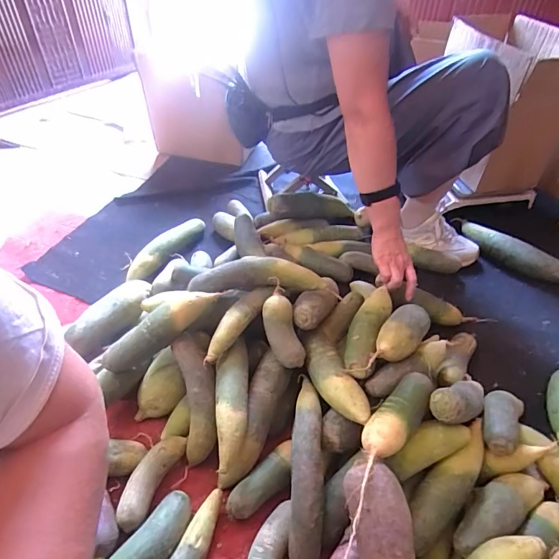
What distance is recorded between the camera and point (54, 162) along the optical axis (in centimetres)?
148.8

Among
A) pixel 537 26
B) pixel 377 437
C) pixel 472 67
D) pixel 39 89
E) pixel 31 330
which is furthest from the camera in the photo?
pixel 39 89

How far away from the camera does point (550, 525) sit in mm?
581

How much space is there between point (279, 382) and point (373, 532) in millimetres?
254

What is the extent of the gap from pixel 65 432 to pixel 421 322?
588 millimetres

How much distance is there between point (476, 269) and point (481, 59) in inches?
19.67

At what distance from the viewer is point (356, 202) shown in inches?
50.47

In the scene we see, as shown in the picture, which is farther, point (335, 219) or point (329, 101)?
point (335, 219)

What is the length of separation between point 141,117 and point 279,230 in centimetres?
89.1

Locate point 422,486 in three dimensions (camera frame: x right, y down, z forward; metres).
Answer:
(0.200, 0.293, 0.594)

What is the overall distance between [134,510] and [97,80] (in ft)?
5.783

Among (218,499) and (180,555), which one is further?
(218,499)

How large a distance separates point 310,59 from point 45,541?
2.651ft

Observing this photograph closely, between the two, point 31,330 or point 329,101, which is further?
point 329,101

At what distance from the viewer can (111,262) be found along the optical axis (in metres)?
1.037

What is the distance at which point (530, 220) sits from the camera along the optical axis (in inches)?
47.81

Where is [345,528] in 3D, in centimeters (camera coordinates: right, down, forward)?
(9.3, 35.8, 59.8)

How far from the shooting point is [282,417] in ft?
2.368

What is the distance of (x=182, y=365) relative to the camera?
0.688 meters

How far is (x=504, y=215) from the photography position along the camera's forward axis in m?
1.233

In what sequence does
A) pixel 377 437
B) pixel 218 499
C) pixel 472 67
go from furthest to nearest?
1. pixel 472 67
2. pixel 218 499
3. pixel 377 437

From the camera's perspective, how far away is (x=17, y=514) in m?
0.234

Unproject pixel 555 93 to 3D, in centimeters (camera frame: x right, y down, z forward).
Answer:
(60.3, -41.0, 93.7)
